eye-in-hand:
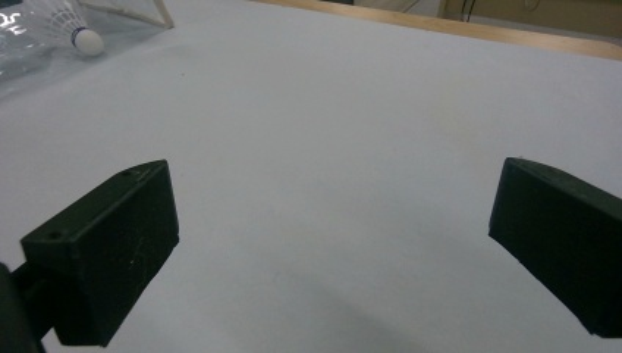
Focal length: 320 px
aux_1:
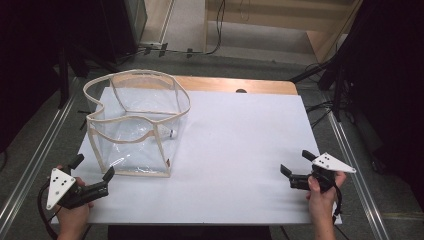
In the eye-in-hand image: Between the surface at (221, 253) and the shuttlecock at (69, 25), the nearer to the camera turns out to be the surface at (221, 253).
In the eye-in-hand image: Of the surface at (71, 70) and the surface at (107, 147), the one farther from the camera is the surface at (71, 70).
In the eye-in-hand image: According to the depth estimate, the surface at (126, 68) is 334 millimeters from the camera.
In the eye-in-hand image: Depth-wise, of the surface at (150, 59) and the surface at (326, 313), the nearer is the surface at (326, 313).
